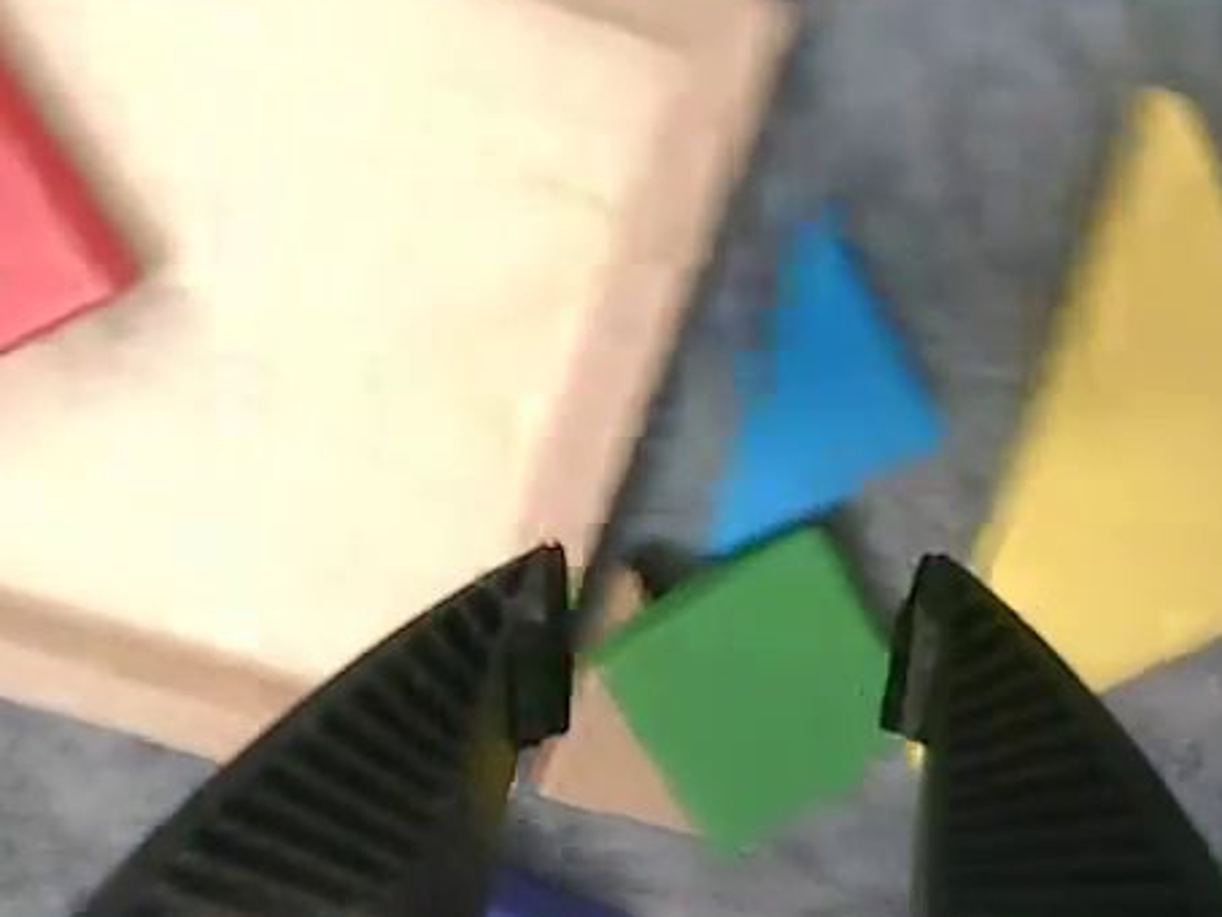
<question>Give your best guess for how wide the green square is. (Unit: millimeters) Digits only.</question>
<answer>35</answer>
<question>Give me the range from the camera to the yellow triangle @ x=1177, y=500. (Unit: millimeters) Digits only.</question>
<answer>164</answer>
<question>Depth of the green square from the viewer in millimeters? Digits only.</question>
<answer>166</answer>
